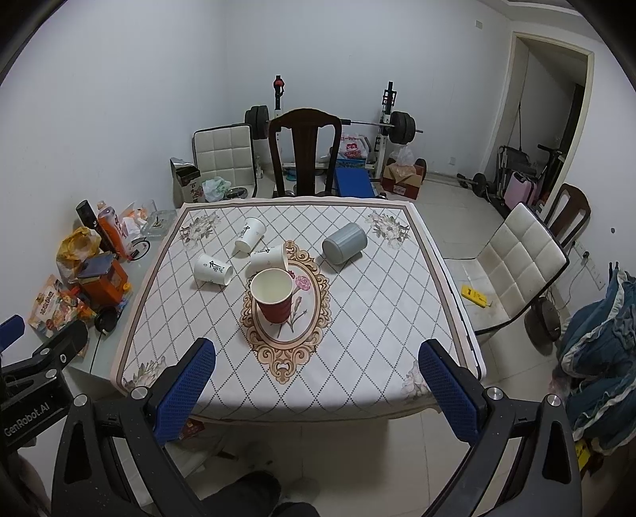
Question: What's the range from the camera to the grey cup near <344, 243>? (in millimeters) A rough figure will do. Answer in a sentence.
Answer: Relative to the camera, the grey cup near <344, 243> sits at a depth of 621 mm.

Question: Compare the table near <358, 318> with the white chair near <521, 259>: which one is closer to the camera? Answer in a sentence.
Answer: For the table near <358, 318> versus the white chair near <521, 259>, closer to the camera is the table.

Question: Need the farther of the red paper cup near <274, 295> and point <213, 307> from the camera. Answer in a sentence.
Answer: Ranking the red paper cup near <274, 295> and point <213, 307> by depth, the farther comes out as point <213, 307>.

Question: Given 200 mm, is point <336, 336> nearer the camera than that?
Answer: No.

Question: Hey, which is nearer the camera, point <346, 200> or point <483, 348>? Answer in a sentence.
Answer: Comparing point <346, 200> with point <483, 348>, the nearer to the camera is point <346, 200>.

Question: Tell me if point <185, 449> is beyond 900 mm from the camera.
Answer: No.

